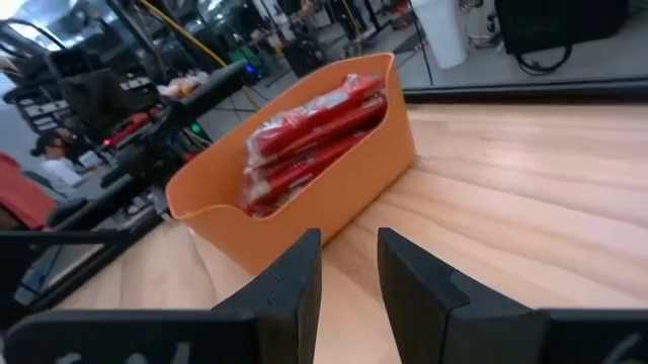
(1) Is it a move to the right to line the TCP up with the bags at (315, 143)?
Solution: no
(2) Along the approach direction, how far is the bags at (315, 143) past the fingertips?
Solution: approximately 24 centimeters
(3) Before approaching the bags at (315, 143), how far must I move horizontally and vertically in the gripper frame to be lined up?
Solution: left: 2 centimeters, then down: 3 centimeters
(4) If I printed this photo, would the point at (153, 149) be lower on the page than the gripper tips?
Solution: no
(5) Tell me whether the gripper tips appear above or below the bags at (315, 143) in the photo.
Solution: below
